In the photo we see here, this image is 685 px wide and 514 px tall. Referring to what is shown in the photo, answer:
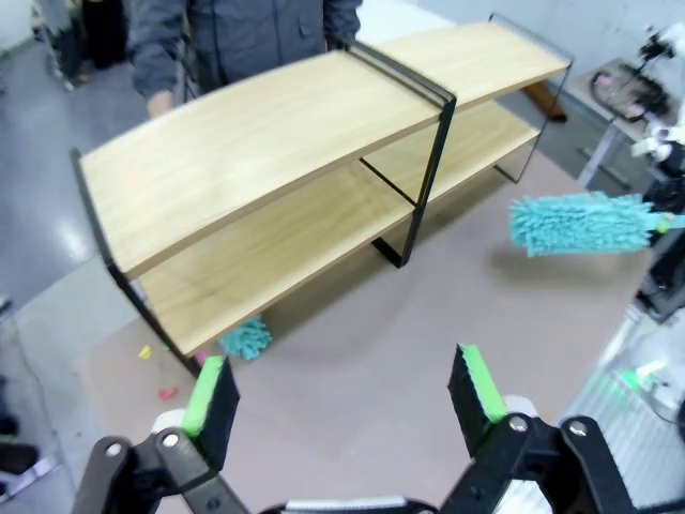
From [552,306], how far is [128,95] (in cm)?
309.8

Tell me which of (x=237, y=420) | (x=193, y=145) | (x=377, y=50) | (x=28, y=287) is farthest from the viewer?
(x=28, y=287)

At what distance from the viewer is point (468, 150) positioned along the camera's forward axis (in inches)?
26.86

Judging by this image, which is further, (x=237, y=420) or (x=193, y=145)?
(x=237, y=420)

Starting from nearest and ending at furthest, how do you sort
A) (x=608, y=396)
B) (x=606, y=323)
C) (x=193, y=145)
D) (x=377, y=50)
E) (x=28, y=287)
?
(x=193, y=145) < (x=377, y=50) < (x=606, y=323) < (x=608, y=396) < (x=28, y=287)

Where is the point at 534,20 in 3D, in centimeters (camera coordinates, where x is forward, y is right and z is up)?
(259.5, 165.4, 208.0)

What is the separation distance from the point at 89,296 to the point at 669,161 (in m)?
2.097

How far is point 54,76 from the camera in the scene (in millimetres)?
2809

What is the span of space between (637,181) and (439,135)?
286.9 cm

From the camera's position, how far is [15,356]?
1.325m

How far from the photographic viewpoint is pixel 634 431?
66.5cm

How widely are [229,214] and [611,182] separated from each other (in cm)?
291.0

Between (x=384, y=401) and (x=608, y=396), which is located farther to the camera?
(x=608, y=396)

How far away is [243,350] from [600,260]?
0.783 metres

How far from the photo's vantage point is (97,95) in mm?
2535

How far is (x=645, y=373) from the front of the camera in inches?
27.69

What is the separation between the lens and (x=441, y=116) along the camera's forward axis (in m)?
0.437

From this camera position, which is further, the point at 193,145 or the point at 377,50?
the point at 377,50

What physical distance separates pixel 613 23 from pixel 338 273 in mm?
3248

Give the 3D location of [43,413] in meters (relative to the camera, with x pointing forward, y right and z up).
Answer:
(1.205, -1.266, -0.639)

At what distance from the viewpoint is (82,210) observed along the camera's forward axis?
1.863 meters

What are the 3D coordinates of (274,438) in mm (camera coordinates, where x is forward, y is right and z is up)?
(534, -101, -262)

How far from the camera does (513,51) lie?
581 millimetres
